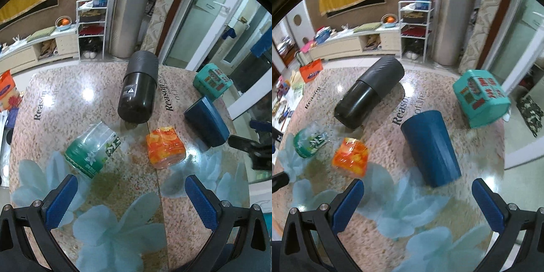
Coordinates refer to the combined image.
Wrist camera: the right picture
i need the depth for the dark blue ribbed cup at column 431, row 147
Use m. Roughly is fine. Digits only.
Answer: 0.18
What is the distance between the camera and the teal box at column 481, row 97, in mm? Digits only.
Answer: 188
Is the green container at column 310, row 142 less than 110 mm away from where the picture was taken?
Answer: no
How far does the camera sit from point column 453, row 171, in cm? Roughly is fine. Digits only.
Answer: 18
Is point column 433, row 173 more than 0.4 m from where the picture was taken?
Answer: no
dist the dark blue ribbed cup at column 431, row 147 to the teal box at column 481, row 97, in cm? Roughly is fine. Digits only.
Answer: 13
